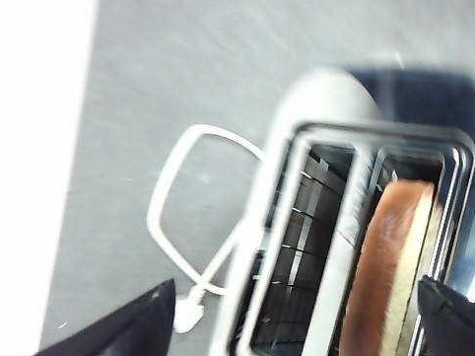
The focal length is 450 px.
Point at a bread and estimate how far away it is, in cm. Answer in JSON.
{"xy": [388, 280], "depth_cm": 23.0}
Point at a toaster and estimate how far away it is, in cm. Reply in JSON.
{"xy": [271, 231], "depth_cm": 29.5}
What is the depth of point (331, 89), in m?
0.294
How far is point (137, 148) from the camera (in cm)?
65.1
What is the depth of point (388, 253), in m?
0.233
